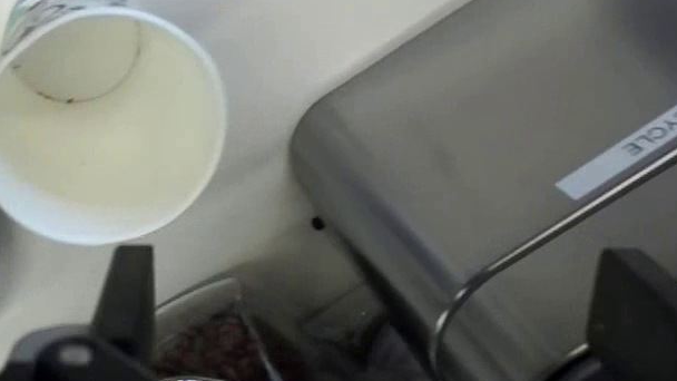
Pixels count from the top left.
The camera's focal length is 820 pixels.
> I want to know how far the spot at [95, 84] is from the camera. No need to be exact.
Approx. 37 cm
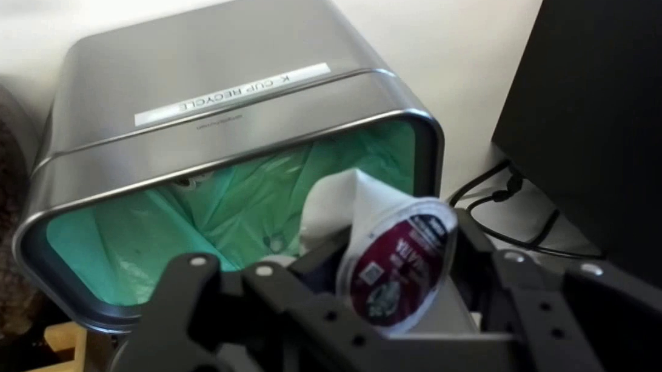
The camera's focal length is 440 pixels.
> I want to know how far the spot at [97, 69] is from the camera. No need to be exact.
Approx. 31 cm
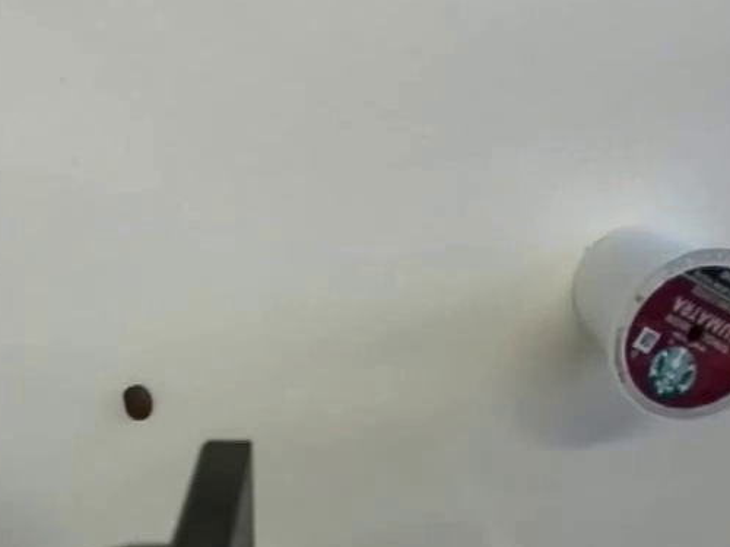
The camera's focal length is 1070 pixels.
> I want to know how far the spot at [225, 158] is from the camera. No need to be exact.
Approx. 29 cm
